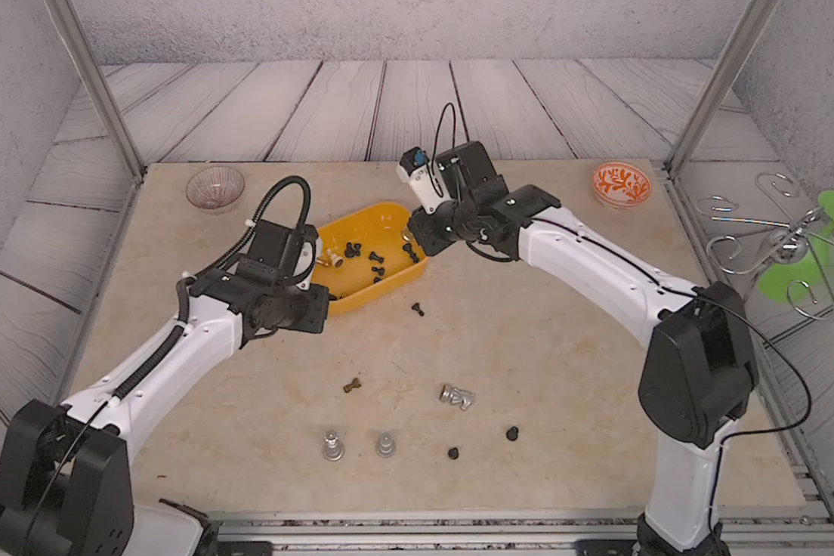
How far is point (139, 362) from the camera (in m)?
0.503
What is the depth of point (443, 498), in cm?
81.1
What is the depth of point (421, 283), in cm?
104.4
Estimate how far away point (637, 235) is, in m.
1.119
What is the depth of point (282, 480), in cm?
82.9
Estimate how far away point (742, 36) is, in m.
1.012
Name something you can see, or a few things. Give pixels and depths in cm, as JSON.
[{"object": "orange patterned ceramic bowl", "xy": [622, 186], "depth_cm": 116.3}, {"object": "green disc metal stand", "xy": [798, 257], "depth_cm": 74.8}, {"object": "purple patterned glass bowl", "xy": [214, 186], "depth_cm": 116.7}, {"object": "silver chess piece", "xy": [332, 451], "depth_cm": 83.7}, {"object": "metal wire rack", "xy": [782, 235], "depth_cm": 75.4}]
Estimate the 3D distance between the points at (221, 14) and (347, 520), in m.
0.844
